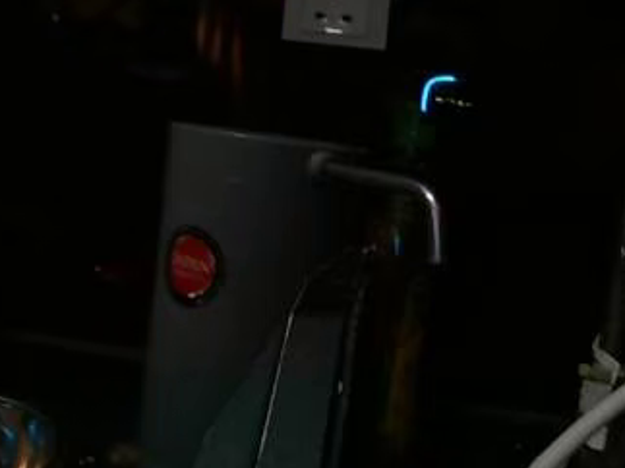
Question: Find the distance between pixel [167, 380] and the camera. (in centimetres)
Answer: around 49.2 centimetres

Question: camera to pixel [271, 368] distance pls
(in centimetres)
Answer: around 8.4 centimetres

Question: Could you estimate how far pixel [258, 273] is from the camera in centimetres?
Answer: around 46.4 centimetres

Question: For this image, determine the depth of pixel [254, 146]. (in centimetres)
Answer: around 45.6 centimetres

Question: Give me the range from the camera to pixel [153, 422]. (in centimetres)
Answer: around 50.3 centimetres

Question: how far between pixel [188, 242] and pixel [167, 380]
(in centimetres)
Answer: around 8.5 centimetres

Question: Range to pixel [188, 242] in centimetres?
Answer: around 47.1 centimetres

